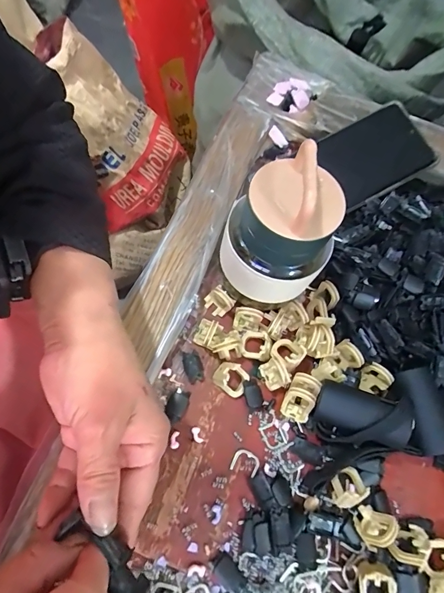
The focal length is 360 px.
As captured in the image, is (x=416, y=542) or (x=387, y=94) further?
(x=387, y=94)

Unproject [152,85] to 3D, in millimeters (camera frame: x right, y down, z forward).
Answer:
(-153, -464, 794)

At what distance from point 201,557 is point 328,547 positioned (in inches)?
3.38

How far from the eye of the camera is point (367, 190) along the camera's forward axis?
1.080 ft

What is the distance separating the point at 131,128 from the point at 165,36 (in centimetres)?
18.5

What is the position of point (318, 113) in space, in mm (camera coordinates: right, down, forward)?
(97, -182, 360)

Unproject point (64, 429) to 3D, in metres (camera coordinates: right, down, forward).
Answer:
(-0.093, 0.079, 0.215)

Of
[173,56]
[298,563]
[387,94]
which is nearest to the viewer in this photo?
[298,563]

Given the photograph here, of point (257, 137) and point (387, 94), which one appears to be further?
point (387, 94)

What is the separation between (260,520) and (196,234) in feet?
0.720

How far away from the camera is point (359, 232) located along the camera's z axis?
322mm

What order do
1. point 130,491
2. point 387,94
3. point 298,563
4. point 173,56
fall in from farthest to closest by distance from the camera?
point 173,56
point 387,94
point 298,563
point 130,491

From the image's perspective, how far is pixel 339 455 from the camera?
263mm

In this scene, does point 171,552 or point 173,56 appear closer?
point 171,552

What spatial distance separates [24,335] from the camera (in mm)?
298

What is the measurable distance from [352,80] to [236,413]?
40.1 centimetres

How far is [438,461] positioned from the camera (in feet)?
0.898

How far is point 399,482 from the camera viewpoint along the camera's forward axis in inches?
10.50

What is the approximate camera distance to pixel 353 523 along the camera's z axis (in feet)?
0.807

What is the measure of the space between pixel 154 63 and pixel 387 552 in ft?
2.833

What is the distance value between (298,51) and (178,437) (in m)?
0.453

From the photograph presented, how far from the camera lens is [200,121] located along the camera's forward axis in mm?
660

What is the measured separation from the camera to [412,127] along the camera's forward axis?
34.3cm
